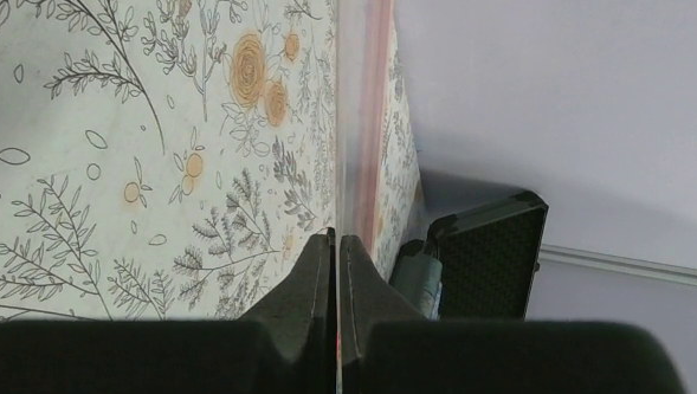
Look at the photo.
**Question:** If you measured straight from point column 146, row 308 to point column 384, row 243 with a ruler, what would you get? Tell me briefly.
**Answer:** Straight line: 18.6 inches.

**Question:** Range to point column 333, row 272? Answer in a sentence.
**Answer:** It's about 4.3 inches away.

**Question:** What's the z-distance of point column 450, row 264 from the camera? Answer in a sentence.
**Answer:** I'd estimate 34.3 inches.

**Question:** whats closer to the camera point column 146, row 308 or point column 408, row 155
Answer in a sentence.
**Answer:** Point column 146, row 308 is closer to the camera.

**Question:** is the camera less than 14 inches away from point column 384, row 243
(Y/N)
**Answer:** N

